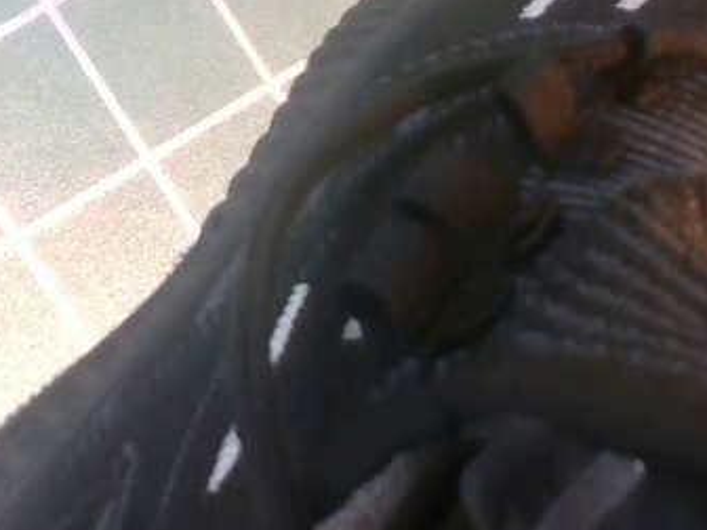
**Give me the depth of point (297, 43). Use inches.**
14.2 in

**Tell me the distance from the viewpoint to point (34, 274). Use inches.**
13.4 in

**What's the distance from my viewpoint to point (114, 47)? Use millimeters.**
349 mm

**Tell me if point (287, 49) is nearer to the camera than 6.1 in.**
no

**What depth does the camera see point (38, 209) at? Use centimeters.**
34.2 cm

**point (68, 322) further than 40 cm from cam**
no

